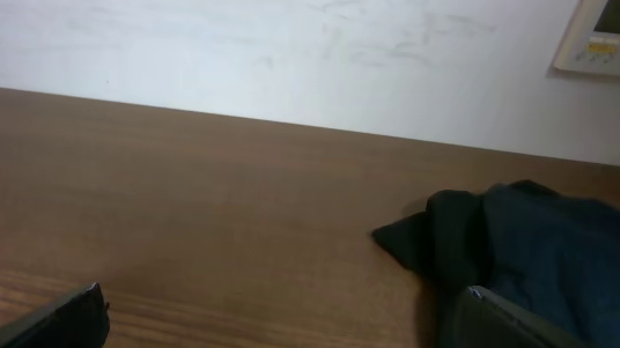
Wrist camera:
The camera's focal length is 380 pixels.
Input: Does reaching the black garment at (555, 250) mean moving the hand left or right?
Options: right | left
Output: right
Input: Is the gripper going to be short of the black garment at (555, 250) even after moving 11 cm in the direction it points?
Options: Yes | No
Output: Yes
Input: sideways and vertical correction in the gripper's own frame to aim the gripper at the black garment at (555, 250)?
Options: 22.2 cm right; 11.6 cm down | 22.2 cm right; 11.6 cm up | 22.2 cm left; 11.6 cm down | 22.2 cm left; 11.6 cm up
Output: 22.2 cm right; 11.6 cm down
